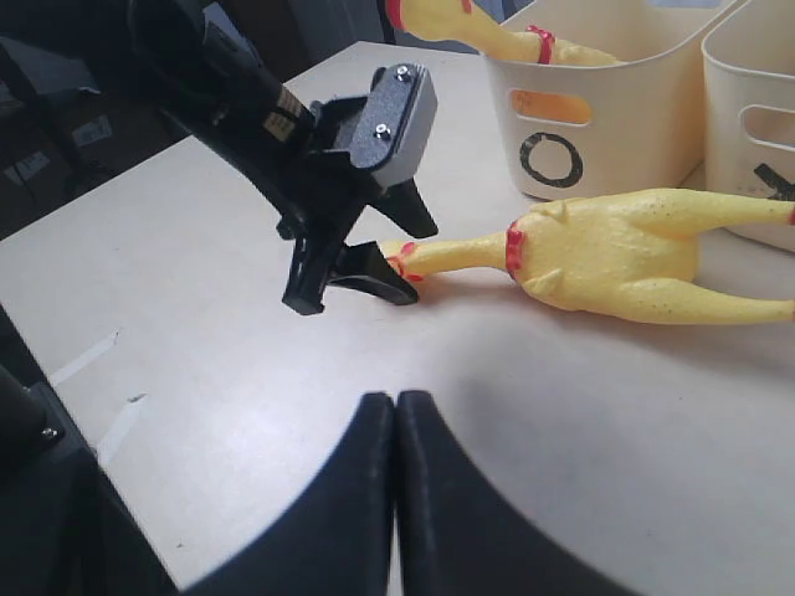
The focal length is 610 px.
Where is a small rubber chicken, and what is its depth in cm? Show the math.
Location: (616, 255)
Opposite edges: (587, 199), (587, 311)
Span in pixels = 311 - 199 = 112 px
True span: about 8.2 cm
Distance from the camera = focal length * true span / span in pixels = 610 * 8.2 / 112 = 44.7 cm
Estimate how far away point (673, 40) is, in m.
0.65
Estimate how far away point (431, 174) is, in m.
0.69
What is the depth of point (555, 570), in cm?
6.2
